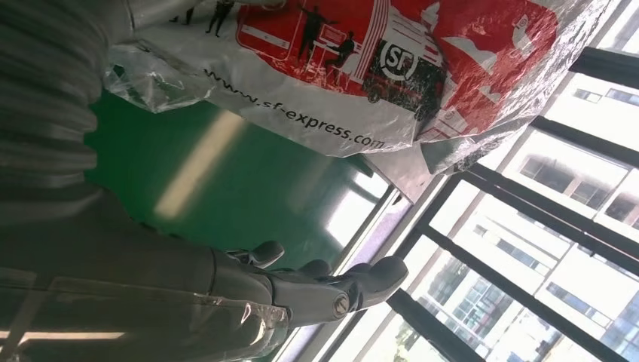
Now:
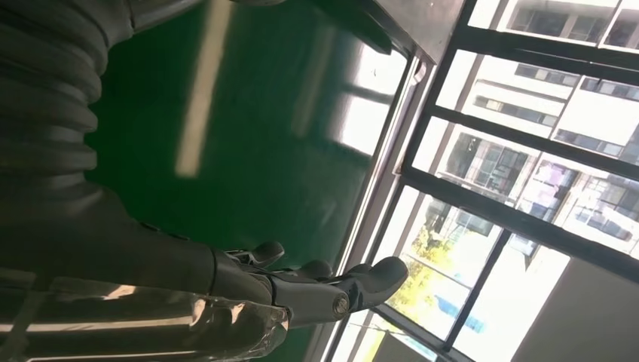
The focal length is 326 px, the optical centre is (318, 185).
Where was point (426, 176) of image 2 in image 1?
[402, 295]
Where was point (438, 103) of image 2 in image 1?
[431, 224]
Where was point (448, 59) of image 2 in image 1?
[451, 185]
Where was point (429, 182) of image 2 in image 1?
[404, 302]
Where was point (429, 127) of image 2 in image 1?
[418, 243]
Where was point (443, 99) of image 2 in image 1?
[437, 222]
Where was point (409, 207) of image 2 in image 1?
[376, 322]
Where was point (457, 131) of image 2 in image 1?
[446, 256]
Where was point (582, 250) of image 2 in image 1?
out of view
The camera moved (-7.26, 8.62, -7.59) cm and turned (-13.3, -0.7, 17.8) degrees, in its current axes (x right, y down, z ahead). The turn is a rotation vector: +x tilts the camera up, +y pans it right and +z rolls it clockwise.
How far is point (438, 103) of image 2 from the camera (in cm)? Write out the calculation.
Same point in image 1: (431, 224)
Lens distortion: small
With the camera's turn undone = (431, 224) rotated by (13.3, 0.7, -17.8) degrees = (432, 111)
Disparity in y = 111 - 103 = 8 px, too small to triangulate
Estimated depth ~ 266.1 cm
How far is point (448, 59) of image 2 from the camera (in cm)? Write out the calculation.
Same point in image 1: (451, 185)
Lens distortion: small
With the camera's turn undone = (451, 185) rotated by (13.3, 0.7, -17.8) degrees = (443, 65)
Disparity in y = 65 - 59 = 6 px, too small to triangulate
Estimated depth ~ 260.8 cm
